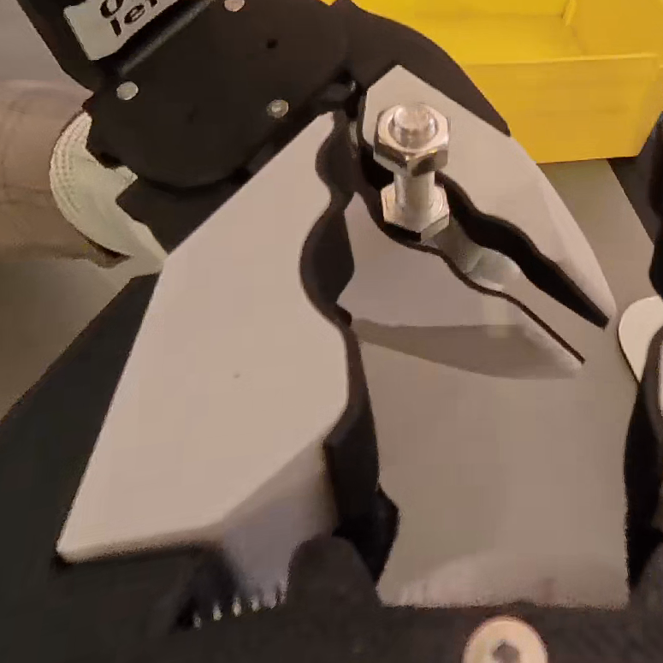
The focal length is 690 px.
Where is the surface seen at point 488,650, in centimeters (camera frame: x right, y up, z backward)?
(1.3, -2.3, -5.6)

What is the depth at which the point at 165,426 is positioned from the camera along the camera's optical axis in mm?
81

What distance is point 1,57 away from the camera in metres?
0.535

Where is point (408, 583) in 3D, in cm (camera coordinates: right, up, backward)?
(3.9, -10.5, -33.0)

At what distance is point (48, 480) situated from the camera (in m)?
0.079

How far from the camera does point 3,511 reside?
0.077 m

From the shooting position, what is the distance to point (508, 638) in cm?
5.6

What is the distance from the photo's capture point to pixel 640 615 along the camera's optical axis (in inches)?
2.11

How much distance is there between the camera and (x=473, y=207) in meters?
0.171

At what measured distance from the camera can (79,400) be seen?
3.36 inches

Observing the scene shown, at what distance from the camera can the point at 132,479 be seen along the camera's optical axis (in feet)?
0.252
